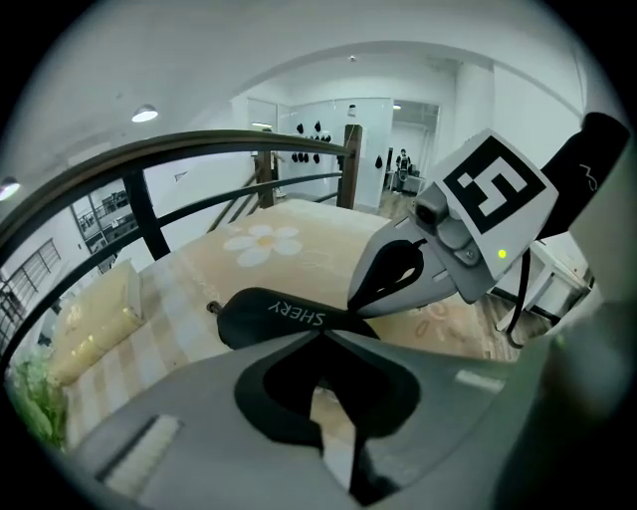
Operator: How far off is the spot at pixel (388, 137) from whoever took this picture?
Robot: Approx. 237.5 centimetres.
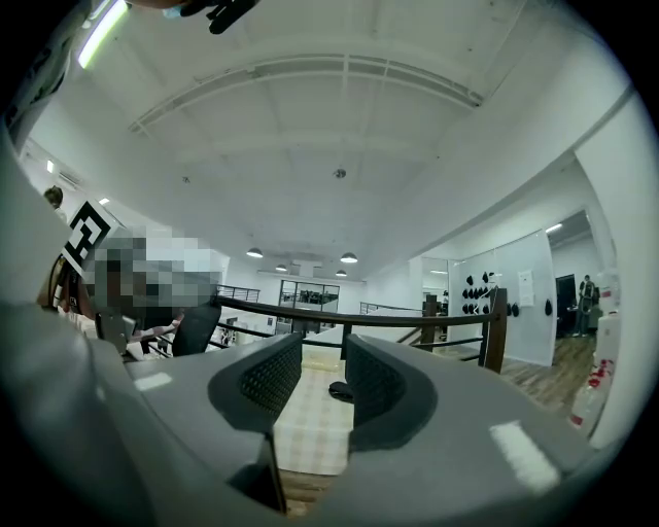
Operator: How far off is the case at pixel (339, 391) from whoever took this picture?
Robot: Approx. 50.4 centimetres.
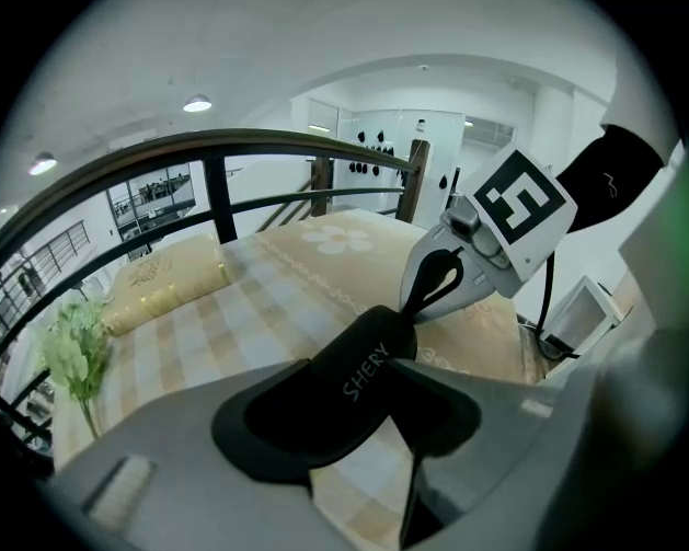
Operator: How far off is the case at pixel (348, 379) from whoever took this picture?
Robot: Approx. 9.1 centimetres.
